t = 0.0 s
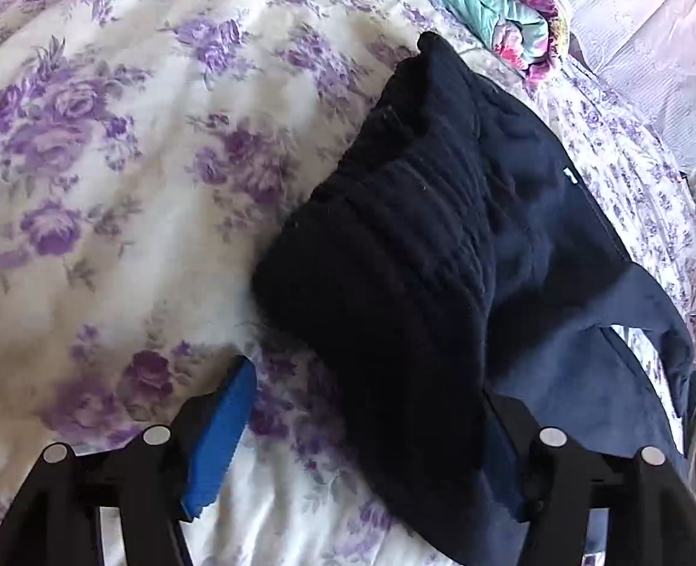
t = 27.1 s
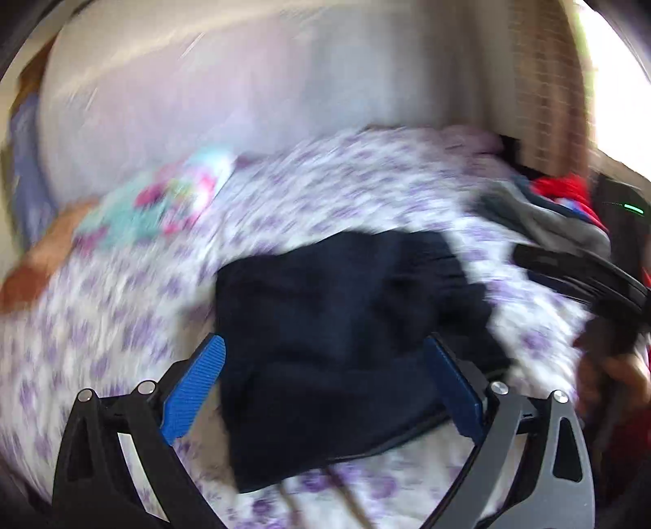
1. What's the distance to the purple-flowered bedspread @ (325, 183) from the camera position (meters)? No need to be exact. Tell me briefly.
0.66 m.
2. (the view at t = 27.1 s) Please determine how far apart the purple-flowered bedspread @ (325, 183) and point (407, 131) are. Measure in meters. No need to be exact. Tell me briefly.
Somewhere around 0.39 m.
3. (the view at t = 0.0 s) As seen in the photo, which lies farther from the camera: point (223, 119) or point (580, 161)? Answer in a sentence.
Point (580, 161) is farther.
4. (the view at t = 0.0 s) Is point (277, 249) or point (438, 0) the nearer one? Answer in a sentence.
The nearer one is point (277, 249).
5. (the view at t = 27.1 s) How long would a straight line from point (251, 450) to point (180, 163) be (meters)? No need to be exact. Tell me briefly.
Looks like 0.72 m.
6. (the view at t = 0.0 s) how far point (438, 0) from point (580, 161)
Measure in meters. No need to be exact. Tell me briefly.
Somewhere around 0.29 m.
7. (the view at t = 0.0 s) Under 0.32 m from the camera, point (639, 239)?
no
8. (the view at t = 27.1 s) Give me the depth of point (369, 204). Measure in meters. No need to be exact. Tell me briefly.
Estimated at 0.51 m.
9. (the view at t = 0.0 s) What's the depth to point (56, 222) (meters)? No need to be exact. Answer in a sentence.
I'd estimate 0.09 m.
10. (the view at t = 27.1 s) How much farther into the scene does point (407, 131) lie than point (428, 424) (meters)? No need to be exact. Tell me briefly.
0.60 m farther.
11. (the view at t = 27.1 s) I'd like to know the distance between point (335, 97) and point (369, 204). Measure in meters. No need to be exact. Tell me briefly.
Estimated: 0.47 m.
